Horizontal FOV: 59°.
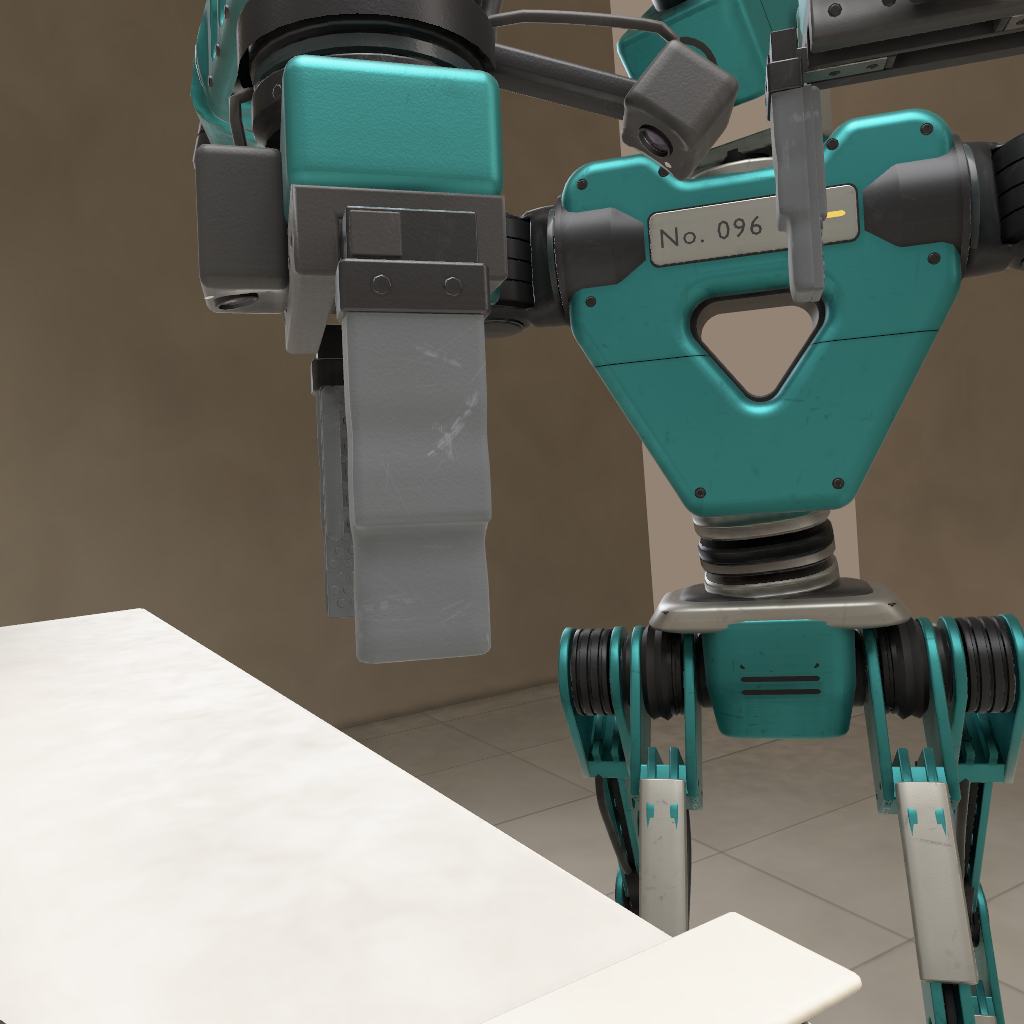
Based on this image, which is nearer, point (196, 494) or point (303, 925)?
point (303, 925)

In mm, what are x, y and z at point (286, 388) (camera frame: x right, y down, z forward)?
(-823, -451, 3321)

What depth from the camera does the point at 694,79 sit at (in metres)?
0.245

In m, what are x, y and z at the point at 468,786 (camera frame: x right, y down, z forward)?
(-0.129, 0.814, 2.695)

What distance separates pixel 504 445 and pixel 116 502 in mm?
1508

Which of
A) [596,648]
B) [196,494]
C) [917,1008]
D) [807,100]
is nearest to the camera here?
[807,100]

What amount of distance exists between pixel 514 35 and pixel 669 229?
3.554 metres

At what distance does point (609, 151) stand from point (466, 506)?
13.769 ft

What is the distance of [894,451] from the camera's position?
15.144ft

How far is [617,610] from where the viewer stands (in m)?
4.070

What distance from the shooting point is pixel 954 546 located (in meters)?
4.377

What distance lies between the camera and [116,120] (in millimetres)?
3034

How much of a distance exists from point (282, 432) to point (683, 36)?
2.805m

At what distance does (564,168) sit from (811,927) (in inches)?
124.86

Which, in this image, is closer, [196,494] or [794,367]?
[794,367]

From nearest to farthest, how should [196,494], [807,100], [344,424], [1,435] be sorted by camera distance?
1. [344,424]
2. [807,100]
3. [1,435]
4. [196,494]

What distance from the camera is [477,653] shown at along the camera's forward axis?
0.646 ft

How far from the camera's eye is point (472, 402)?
0.634ft

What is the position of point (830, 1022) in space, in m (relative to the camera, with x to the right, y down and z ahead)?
(0.512, 0.820, 1.462)

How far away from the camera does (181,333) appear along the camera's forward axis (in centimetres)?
313.8

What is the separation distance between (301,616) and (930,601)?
10.117 feet

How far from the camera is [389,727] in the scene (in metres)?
3.404

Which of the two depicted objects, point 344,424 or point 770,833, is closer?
point 344,424
